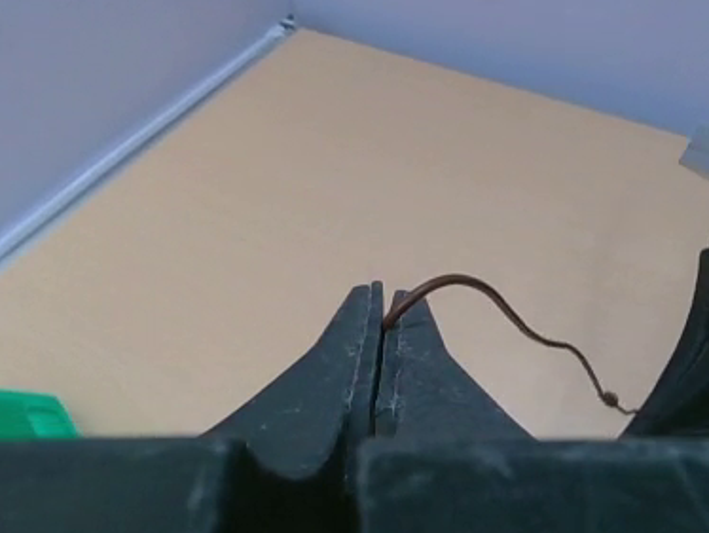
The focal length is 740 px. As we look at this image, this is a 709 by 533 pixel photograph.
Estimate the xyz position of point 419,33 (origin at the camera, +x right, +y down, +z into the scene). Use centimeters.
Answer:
(7.7, -27.5, 85.7)

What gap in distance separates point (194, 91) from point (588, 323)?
50.3 cm

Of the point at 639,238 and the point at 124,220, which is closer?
the point at 639,238

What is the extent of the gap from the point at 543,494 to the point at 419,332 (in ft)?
0.270

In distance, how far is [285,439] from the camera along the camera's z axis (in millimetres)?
78

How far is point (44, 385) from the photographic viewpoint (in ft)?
1.885

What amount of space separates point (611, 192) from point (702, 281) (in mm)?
349

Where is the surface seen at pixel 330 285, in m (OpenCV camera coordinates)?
(-0.019, 0.015, 0.626)

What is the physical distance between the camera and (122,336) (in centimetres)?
60.2

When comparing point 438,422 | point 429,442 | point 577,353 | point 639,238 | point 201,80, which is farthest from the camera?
point 201,80

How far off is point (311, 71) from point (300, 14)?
0.139 meters

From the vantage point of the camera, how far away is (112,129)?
0.761 meters

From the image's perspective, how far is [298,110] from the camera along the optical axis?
795 mm

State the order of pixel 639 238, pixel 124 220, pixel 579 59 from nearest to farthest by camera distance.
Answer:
pixel 639 238
pixel 124 220
pixel 579 59

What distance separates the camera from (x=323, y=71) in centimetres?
84.6

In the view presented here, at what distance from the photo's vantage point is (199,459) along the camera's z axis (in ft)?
0.122

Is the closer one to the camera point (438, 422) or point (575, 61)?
point (438, 422)

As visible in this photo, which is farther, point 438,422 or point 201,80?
point 201,80

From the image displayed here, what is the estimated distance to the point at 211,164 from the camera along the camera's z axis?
29.20 inches

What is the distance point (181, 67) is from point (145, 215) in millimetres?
205

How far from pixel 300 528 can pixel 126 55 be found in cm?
75.5

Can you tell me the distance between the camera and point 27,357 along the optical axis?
0.594 m

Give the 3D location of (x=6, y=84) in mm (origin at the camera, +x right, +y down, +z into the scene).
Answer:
(-290, -153, 636)
